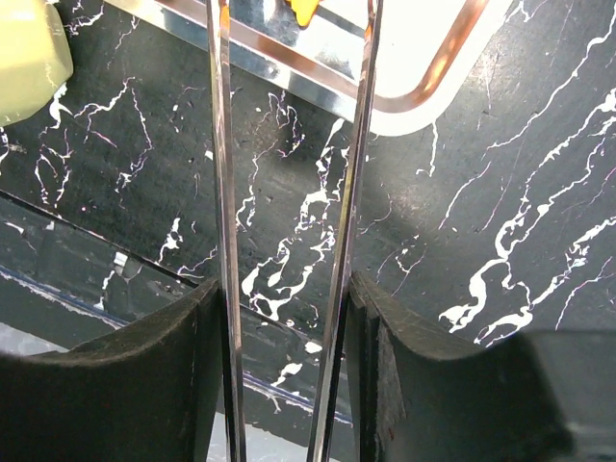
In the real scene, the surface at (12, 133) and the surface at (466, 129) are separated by 11 in, point to point.
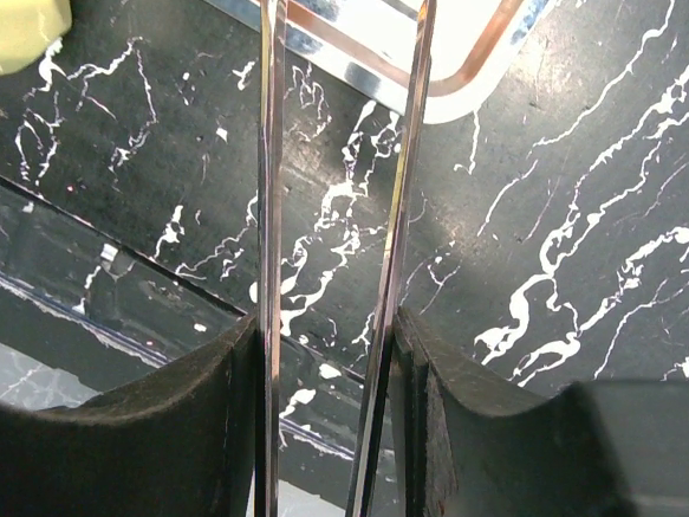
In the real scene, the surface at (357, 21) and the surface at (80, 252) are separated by 9 in, point to point.
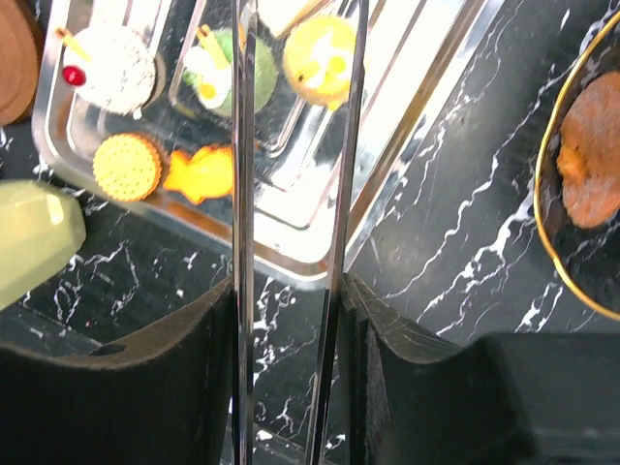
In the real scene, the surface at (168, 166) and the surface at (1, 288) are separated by 5 in, point to point.
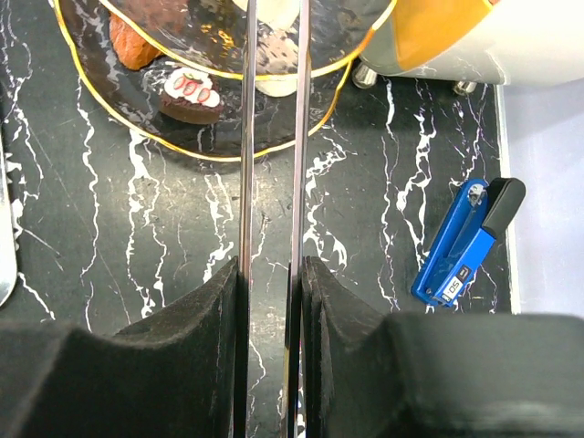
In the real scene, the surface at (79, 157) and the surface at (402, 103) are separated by 12 in, point to point.
